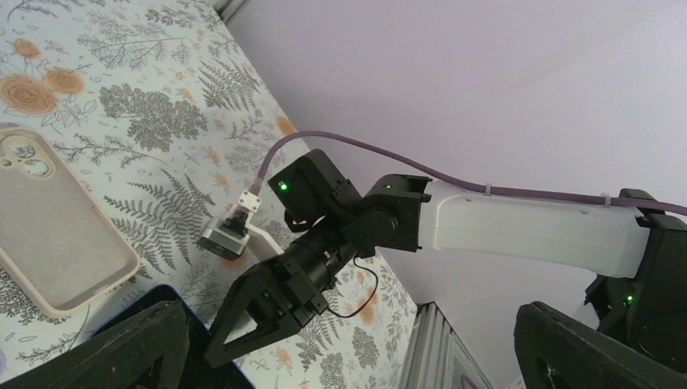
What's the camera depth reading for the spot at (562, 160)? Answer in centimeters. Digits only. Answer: 58.2
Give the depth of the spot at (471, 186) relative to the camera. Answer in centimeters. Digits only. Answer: 34.0
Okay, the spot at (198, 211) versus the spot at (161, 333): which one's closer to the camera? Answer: spot at (161, 333)
